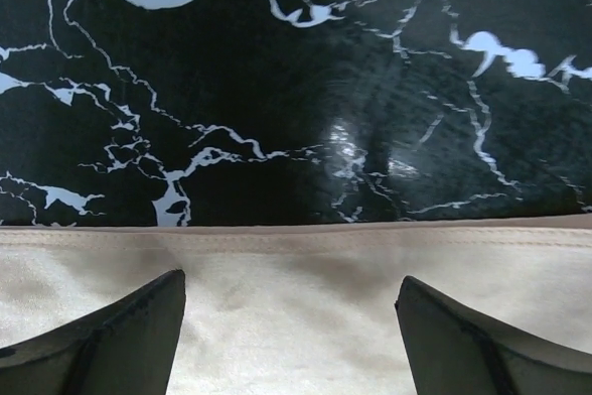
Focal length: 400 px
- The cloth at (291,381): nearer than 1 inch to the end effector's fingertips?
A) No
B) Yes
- A
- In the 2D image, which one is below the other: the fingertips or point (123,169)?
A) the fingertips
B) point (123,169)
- A
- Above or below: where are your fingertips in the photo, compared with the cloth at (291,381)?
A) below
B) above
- B
